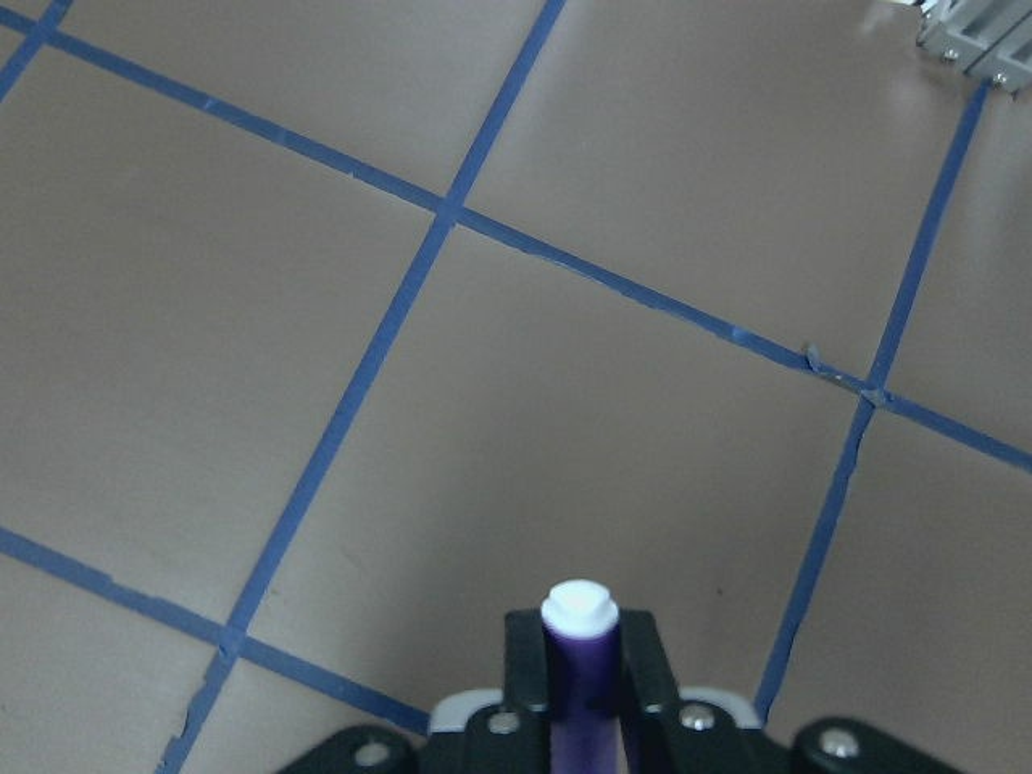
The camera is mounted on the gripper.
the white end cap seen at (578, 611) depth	139 millimeters.
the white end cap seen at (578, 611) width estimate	14 millimeters.
